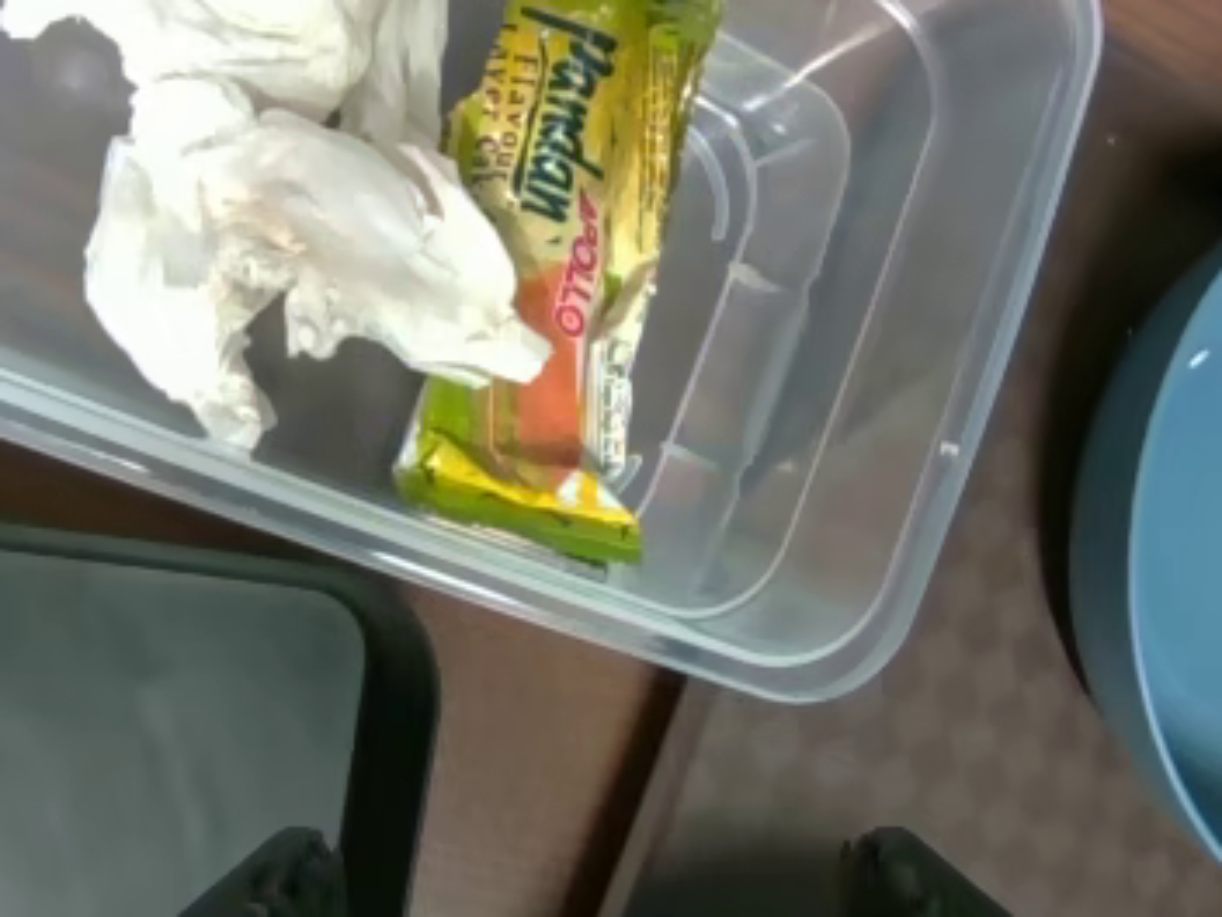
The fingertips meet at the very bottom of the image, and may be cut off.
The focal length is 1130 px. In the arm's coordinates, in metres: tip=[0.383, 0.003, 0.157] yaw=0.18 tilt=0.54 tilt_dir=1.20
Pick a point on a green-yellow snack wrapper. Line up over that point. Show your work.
Green-yellow snack wrapper: pixel (564, 140)
Spot straight below the gripper: (359, 633)
Offset right in the picture ≈ 0.037 m
Offset up in the picture ≈ 0.104 m
Picture right, in the arm's axes = (cos(yaw), sin(yaw)) = (cos(0.18), sin(0.18)) = (0.984, 0.179)
Picture up, in the arm's axes = (-sin(yaw), cos(yaw)) = (-0.179, 0.984)
Move = offset right · picture right + offset up · picture up = 0.037 · (0.984, 0.179) + 0.104 · (-0.179, 0.984) = (0.018, 0.109) m
New position = tip + move = (0.383, 0.003) + (0.018, 0.109) = (0.401, 0.112) m
Length of the move = √(0.018² + 0.109²) = 0.110 m
Lined up to begin with (within 0.02 m)? 0.110 ≥ 0.02, so no
